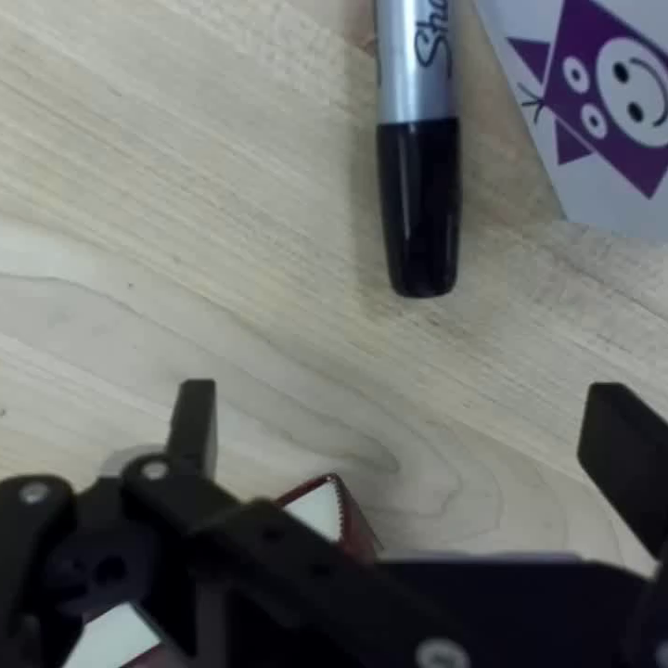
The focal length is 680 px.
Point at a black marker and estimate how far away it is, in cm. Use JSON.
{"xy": [416, 68], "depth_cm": 17.5}
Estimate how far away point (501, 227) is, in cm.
21.3
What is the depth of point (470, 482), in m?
0.239
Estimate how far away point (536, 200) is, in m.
0.212
